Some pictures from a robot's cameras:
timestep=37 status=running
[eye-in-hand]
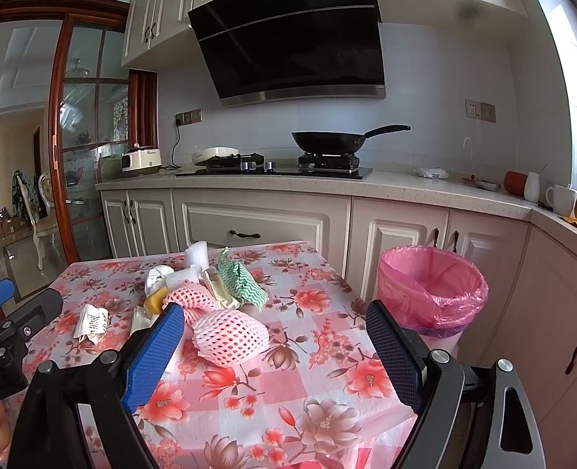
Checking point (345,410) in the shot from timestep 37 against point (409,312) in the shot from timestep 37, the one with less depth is point (345,410) in the shot from timestep 37.
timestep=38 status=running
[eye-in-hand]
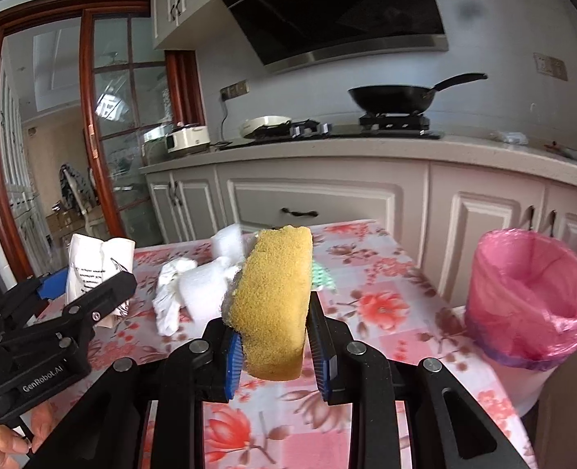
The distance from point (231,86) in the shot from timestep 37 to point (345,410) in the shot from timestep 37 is 143 centimetres.
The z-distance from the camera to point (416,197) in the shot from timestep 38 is 53 centimetres.
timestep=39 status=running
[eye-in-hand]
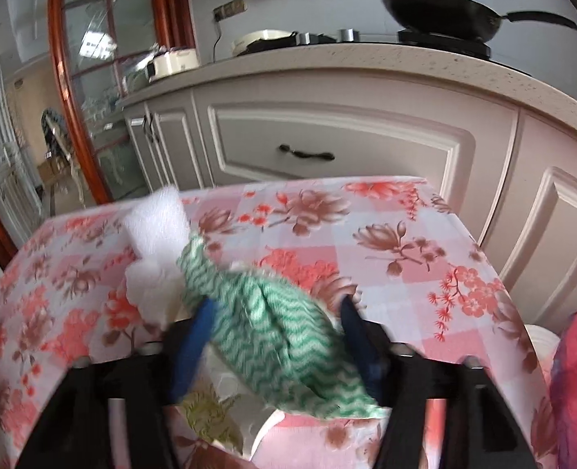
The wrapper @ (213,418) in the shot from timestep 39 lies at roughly 9 centimetres from the camera.
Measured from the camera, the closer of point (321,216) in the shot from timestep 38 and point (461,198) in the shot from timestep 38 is point (461,198) in the shot from timestep 38.
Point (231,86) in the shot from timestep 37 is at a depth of 118 centimetres.
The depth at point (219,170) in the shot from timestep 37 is 103 centimetres.
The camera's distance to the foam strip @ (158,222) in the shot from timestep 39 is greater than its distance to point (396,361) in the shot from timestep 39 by 11 centimetres.
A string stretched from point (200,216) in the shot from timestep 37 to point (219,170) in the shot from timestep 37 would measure 22 centimetres.
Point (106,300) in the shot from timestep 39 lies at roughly 21 centimetres from the camera.
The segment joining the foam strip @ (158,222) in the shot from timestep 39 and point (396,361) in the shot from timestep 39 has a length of 19 centimetres.
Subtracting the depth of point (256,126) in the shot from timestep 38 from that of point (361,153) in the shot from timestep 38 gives -52 centimetres.
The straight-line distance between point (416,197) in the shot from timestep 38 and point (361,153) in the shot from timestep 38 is 16 centimetres.
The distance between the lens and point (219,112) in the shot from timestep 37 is 141 centimetres.
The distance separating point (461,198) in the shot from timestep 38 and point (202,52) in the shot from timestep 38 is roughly 187 centimetres.
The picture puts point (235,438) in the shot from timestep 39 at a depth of 8 centimetres.
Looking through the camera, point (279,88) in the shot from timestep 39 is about 43 centimetres away.
